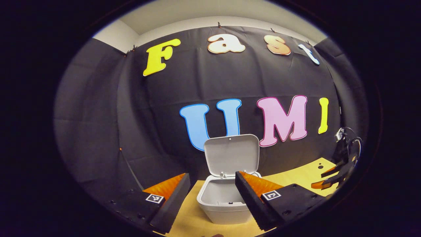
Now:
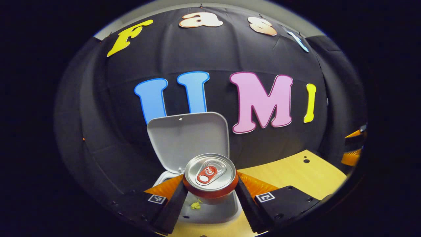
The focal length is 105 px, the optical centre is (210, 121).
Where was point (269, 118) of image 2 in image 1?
[288, 133]
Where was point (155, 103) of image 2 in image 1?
[199, 124]
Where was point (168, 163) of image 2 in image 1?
[214, 170]
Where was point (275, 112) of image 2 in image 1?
[293, 127]
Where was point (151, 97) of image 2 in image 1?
[195, 119]
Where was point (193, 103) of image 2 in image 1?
[229, 125]
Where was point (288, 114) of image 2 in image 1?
[304, 128]
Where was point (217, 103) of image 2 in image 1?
[248, 124]
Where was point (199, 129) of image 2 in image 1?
[241, 145]
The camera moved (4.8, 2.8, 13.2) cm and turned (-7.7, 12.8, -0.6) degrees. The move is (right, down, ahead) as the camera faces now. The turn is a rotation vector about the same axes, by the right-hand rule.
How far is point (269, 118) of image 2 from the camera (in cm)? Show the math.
Match in image 1: (288, 133)
Lens distortion: too large to triangulate
Depth ≈ 45.6 cm
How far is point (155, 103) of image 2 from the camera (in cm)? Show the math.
Match in image 1: (199, 124)
Lens distortion: too large to triangulate
Depth ≈ 40.7 cm
